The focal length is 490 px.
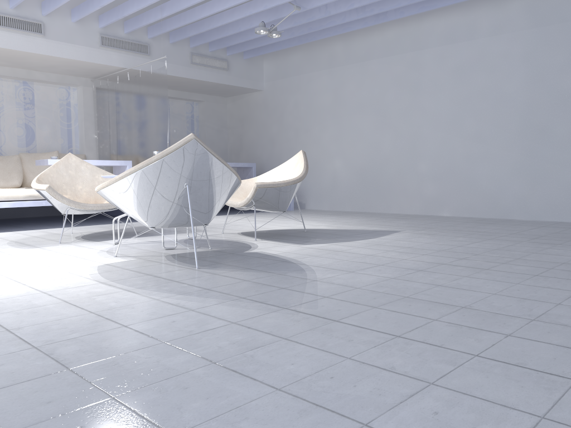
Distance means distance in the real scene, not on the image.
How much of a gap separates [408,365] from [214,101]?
818cm

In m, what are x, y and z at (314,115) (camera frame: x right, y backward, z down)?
(0.46, -7.71, -1.53)

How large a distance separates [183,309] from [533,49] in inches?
205

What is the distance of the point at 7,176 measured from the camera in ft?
20.8

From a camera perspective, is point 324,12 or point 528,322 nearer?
point 528,322

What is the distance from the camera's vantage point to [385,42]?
6749 mm

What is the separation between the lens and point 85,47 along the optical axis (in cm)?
625

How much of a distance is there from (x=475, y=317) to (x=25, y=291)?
1.93 meters

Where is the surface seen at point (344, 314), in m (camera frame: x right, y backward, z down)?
(0.22, -1.83, 0.37)

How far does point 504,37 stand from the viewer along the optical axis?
566 centimetres

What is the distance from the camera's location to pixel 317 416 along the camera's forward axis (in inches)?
41.3

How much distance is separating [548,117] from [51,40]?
581 centimetres

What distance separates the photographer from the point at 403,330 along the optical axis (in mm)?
1621

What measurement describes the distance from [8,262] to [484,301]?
2740mm

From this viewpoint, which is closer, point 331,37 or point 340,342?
point 340,342

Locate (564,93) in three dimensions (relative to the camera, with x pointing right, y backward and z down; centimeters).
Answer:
(297, -527, -128)

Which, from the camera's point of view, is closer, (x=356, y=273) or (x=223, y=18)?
(x=356, y=273)

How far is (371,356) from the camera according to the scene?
1.39 metres

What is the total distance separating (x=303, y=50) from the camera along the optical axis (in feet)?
25.6

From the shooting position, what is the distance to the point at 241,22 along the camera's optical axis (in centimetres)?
654

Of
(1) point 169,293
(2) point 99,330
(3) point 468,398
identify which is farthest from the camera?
(1) point 169,293

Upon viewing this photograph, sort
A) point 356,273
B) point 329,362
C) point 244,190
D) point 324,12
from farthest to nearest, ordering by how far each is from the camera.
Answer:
point 324,12, point 244,190, point 356,273, point 329,362

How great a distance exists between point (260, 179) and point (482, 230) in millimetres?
2109
